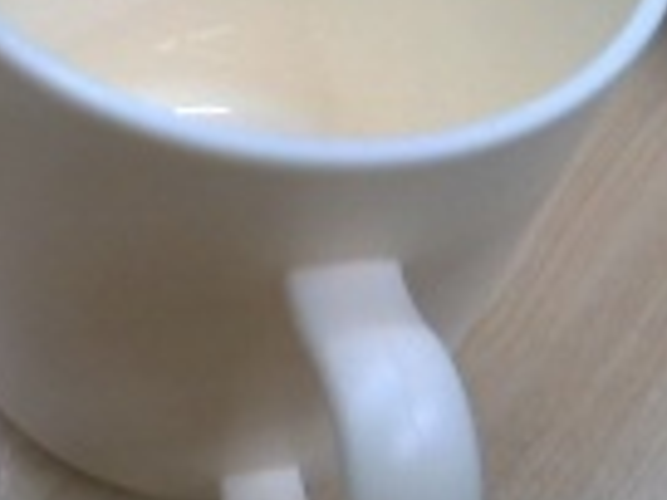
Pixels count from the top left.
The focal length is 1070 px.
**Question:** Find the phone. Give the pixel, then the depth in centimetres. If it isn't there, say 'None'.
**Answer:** None

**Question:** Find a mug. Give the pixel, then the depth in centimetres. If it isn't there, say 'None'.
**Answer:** [286, 80], 18.2 centimeters

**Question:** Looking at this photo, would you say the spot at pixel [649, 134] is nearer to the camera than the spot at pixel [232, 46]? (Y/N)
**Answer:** N

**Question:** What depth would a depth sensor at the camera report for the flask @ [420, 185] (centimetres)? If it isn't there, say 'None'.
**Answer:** None

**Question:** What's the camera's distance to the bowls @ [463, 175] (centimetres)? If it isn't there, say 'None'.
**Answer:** None

